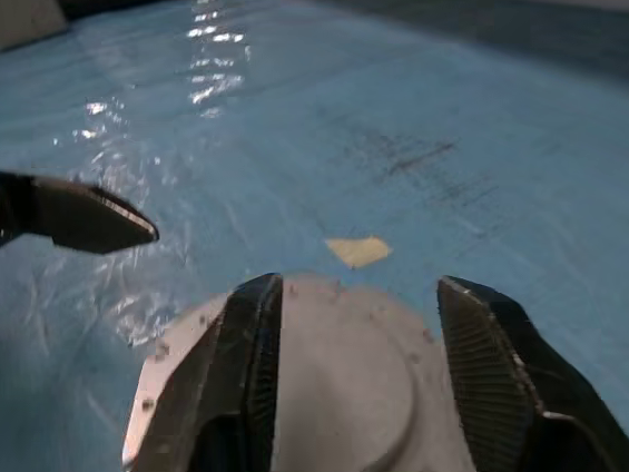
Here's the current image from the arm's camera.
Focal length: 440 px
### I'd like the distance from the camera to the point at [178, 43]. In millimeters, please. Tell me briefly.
The estimated depth of the point at [178, 43] from the camera is 554 mm.

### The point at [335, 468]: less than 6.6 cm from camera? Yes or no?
no

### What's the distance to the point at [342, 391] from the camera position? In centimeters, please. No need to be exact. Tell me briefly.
From the lens, the point at [342, 391] is about 11 cm away.

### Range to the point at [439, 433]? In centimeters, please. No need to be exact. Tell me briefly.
The distance from the camera to the point at [439, 433] is 10 cm.

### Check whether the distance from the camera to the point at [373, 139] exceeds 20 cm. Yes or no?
yes

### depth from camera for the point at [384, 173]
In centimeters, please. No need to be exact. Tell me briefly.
Relative to the camera, the point at [384, 173] sits at a depth of 28 cm.

